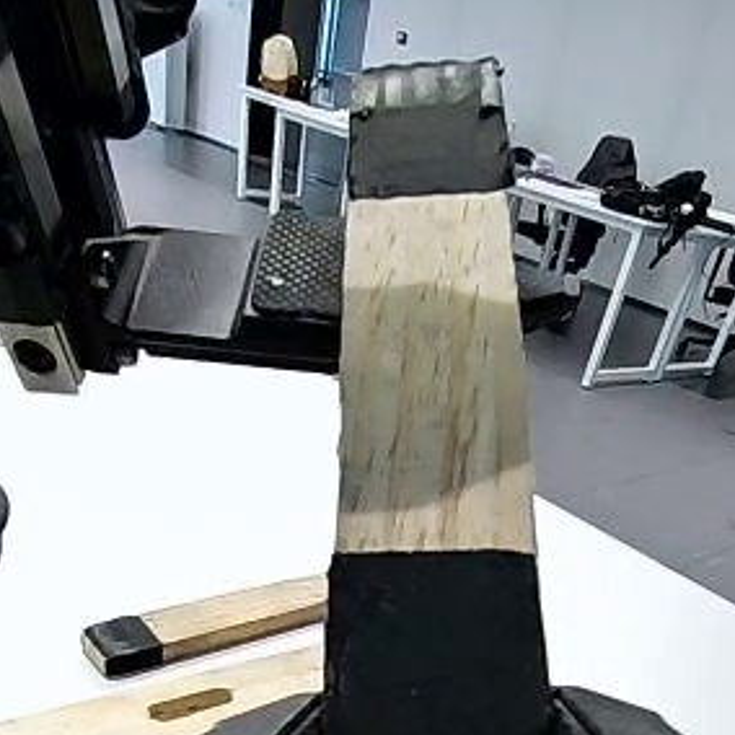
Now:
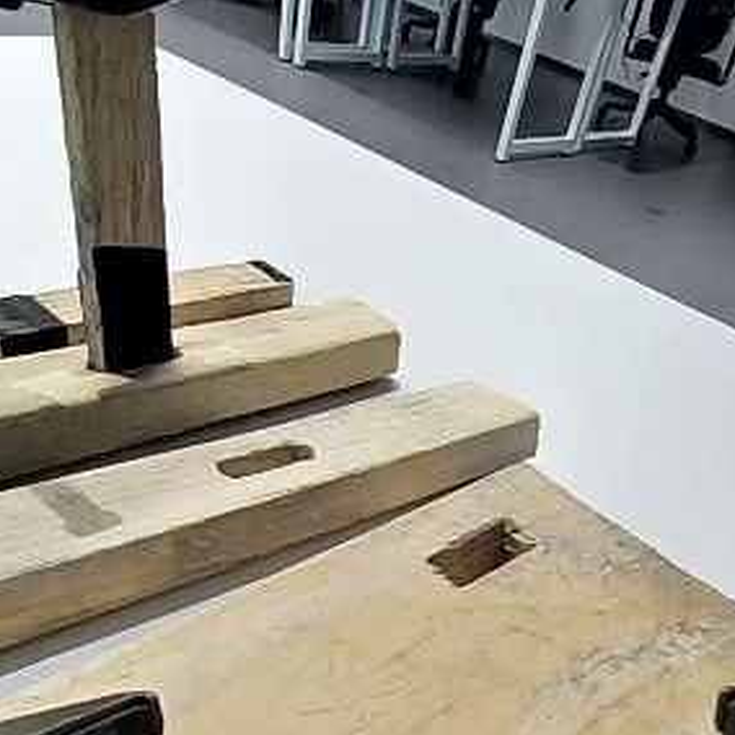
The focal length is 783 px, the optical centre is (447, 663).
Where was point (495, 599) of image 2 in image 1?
out of view
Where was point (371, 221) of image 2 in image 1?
hidden
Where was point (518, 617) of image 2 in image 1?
out of view
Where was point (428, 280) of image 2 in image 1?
hidden
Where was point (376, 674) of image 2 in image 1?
out of view
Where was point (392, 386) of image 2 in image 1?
hidden
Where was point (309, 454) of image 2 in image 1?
out of view
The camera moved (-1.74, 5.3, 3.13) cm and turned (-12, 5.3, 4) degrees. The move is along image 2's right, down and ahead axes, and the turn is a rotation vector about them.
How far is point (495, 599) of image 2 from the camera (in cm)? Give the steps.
Match in image 1: out of view, so can't triangulate
Estimated depth ~ 20.3 cm
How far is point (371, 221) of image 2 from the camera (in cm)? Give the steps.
Match in image 1: hidden, so can't triangulate
Estimated depth ~ 44.2 cm
